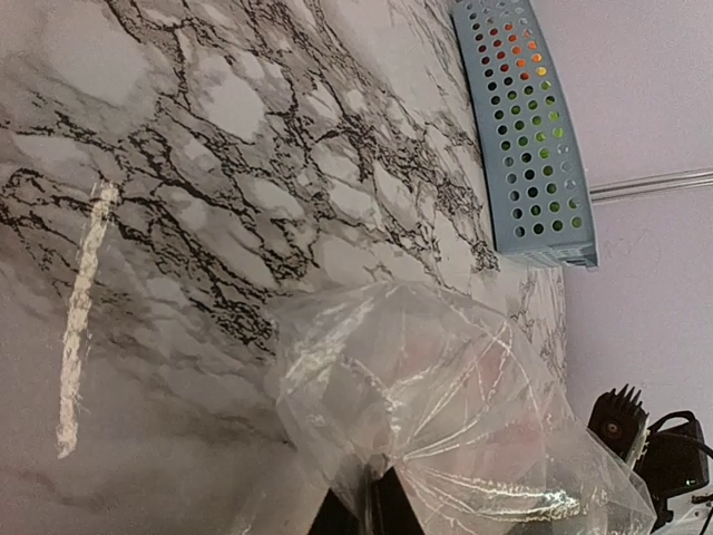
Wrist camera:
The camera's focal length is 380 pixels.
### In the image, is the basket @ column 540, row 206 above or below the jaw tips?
above

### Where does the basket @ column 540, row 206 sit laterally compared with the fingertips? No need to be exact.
right 14 cm

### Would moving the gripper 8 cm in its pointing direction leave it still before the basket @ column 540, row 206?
yes

